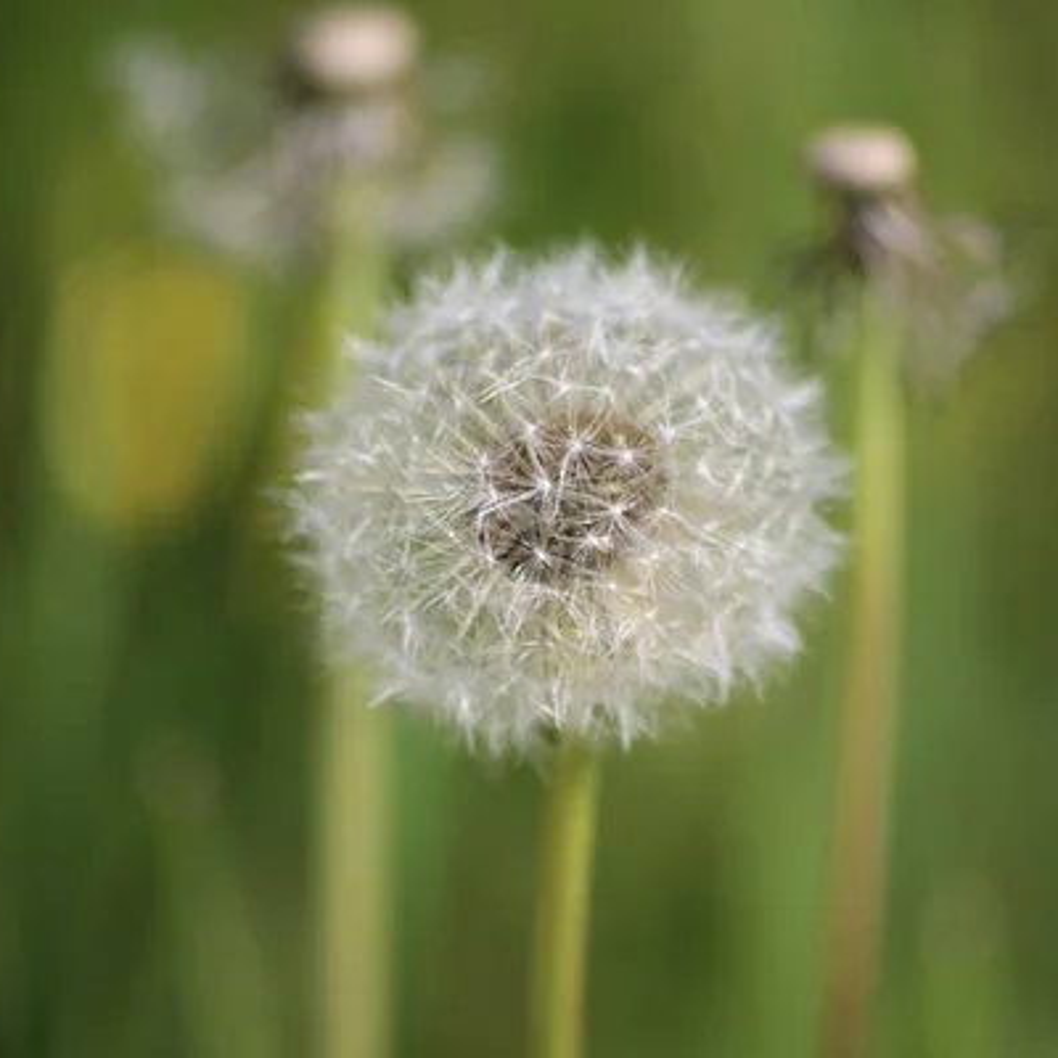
> Not the length, the width: how wide is the dandelion flower head center located at column 567, row 495, in centimeters?
That'd be about 1.6 centimeters.
> Not the length, the width: how wide is the dandelion seed located at column 567, row 498, in centimeters?
That'd be about 4.3 centimeters.
> Not the length, the width: how wide is the blurred dandelion in background located at column 908, row 252, in centimeters?
That'd be about 1.7 centimeters.
> Not the length, the width: how wide is the yellow blurred flower located at column 144, row 384, in centimeters?
That'd be about 2.5 centimeters.
